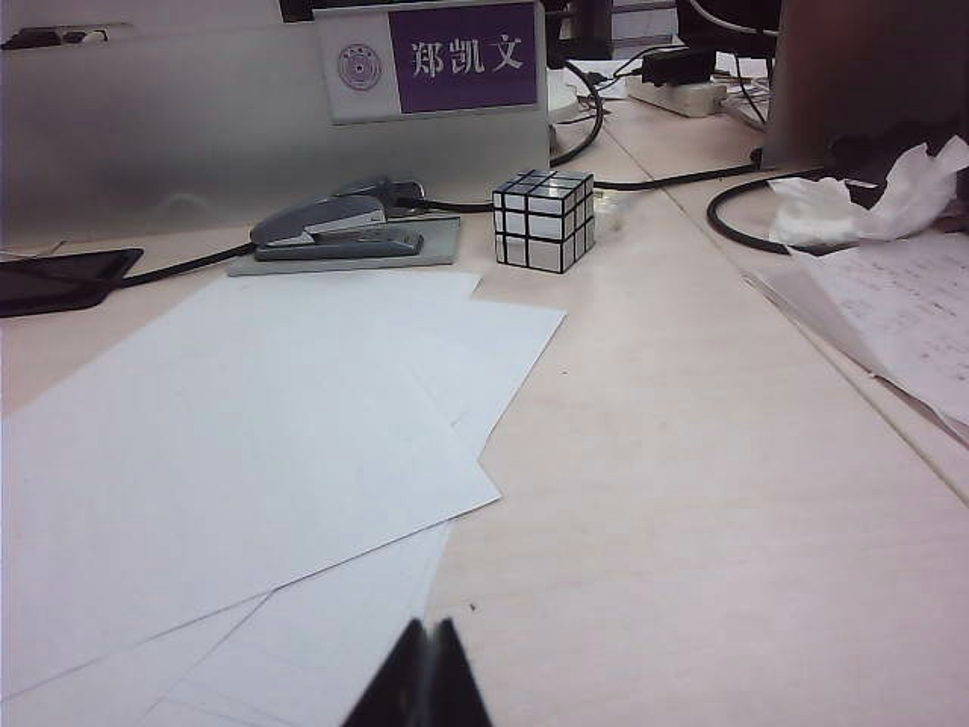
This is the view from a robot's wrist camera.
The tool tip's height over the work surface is 0.14 meters.
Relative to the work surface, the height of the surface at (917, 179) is 0.05 meters.
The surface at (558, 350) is 0.00 meters above the work surface.
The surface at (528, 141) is 0.05 meters above the work surface.
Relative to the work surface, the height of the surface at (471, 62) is 0.12 meters.
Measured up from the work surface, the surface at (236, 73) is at 0.13 meters.
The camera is 0.22 meters above the work surface.
